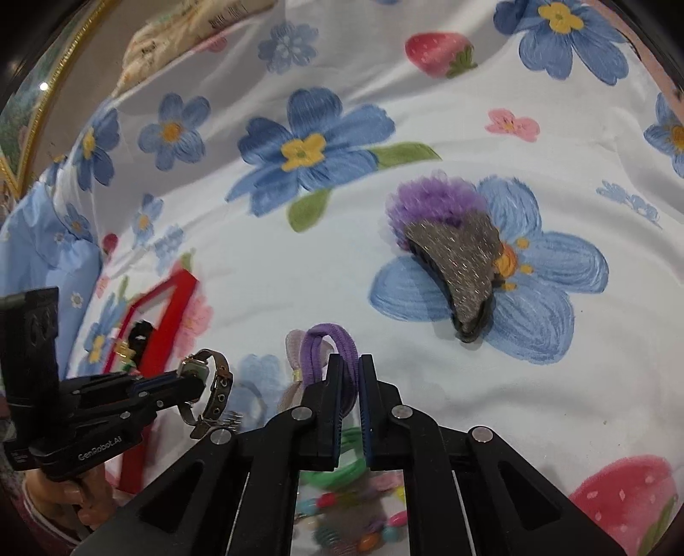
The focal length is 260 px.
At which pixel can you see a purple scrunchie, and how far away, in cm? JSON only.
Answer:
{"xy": [432, 197], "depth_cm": 18.8}

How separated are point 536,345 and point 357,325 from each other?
117 millimetres

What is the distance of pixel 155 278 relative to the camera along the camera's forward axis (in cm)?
41.9

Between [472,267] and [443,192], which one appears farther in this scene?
[443,192]

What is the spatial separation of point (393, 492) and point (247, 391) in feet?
0.42

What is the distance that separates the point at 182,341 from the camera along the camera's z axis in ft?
0.84

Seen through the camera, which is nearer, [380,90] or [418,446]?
[418,446]

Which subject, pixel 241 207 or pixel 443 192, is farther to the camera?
pixel 241 207

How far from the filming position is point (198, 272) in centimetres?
31.8

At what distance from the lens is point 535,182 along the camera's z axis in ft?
0.61

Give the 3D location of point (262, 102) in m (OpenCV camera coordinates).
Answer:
(-0.149, -0.337, 0.355)

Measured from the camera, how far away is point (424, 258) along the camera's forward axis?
0.585ft

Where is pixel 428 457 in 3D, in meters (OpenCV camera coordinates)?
(0.021, 0.042, 0.056)

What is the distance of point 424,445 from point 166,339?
297 mm

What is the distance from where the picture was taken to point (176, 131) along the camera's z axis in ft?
1.19

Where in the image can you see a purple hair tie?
[329,341]

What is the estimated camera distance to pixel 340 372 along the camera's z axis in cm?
10.5

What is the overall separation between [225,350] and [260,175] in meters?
0.30

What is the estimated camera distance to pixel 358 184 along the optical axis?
0.28m
